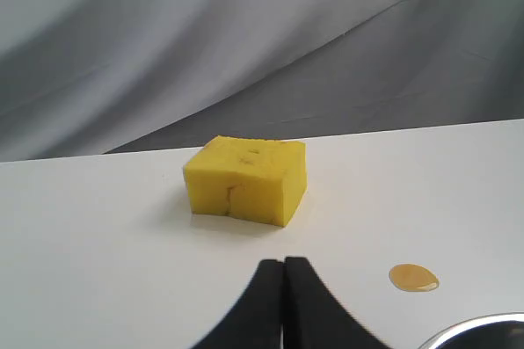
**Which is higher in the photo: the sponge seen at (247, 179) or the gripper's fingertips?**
the sponge seen at (247, 179)

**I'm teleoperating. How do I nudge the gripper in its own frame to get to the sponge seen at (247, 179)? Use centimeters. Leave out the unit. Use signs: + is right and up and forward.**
(-3.7, -8.0, 34.2)

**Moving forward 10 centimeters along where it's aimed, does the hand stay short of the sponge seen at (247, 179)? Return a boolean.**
true

